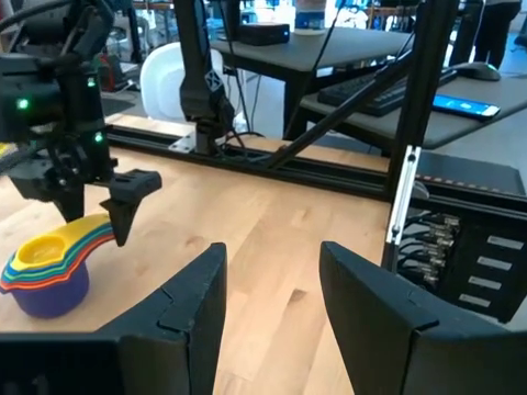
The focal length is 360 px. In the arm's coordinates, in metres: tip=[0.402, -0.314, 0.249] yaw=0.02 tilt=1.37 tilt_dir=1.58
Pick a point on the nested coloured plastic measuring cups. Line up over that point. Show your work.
Nested coloured plastic measuring cups: at (49, 270)
Spot straight below the gripper: below the image
Gap right in the image ≈ -0.209 m
Gap up in the image ≈ 0.201 m
Image right, in the arm's axes = (cos(yaw), sin(yaw)) = (cos(0.02), sin(0.02)) = (1.000, 0.020)
Image up, in the arm's axes = (-sin(yaw), cos(yaw)) = (-0.020, 1.000)
Move = gap right · image right + gap up · image up = -0.209 · (1.000, 0.020) + 0.201 · (-0.020, 1.000) = (-0.213, 0.197) m
Target = tip + move = (0.402, -0.314) + (-0.213, 0.197) = (0.189, -0.117) m
Distance to move = √((-0.213)² + 0.197²) = 0.290 m
Already lined up (within 0.02 m)? 0.290 ≥ 0.02, so no
